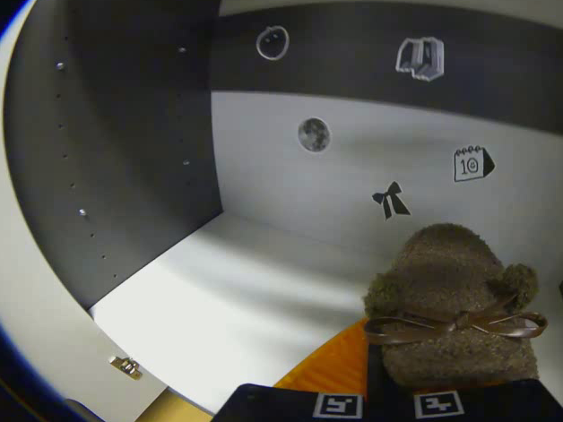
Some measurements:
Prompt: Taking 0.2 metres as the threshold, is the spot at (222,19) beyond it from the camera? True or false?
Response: true

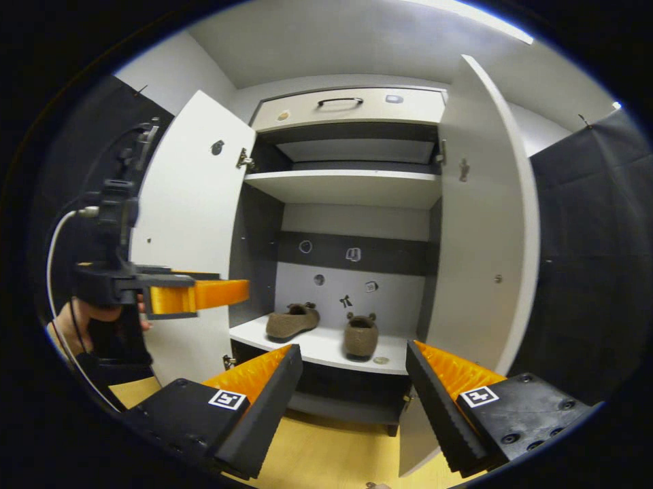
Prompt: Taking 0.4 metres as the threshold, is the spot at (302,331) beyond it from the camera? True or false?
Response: true

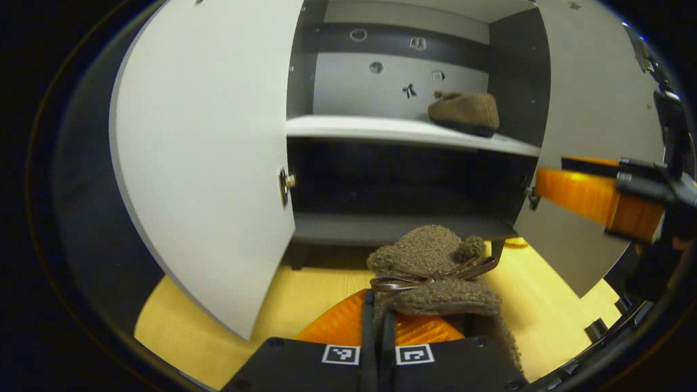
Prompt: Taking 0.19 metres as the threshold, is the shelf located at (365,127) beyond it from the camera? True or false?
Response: true

